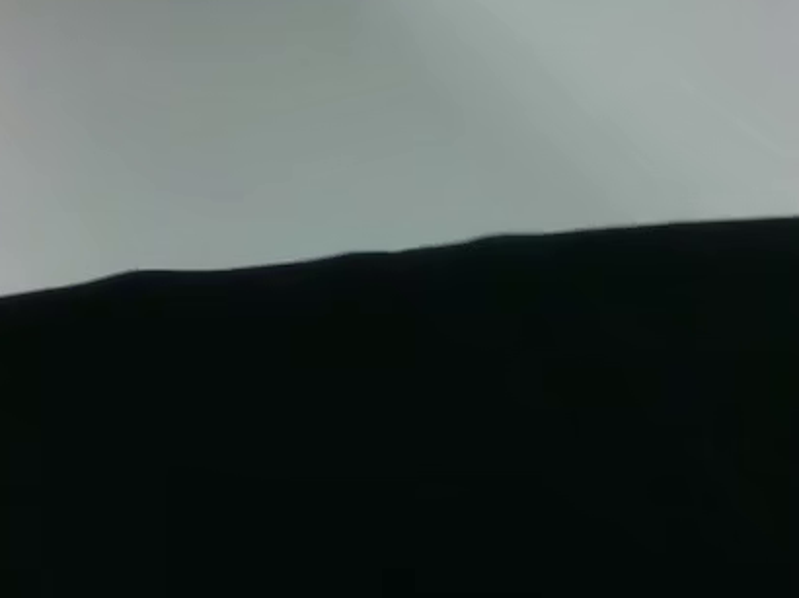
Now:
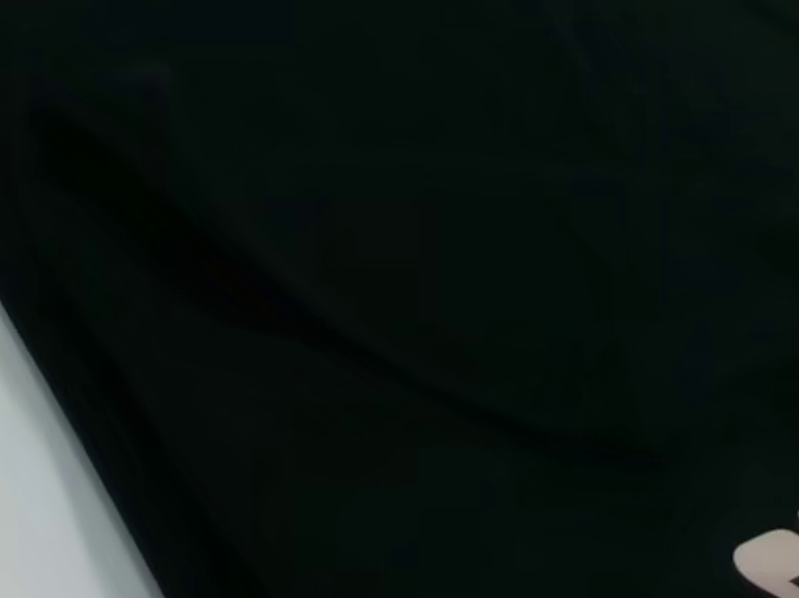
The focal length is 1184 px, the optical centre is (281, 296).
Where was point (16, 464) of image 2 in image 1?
out of view
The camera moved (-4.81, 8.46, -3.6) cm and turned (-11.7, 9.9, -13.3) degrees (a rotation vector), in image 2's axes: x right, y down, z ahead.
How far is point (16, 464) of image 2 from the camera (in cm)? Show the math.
Match in image 1: out of view, so can't triangulate
Depth ≈ 22.2 cm
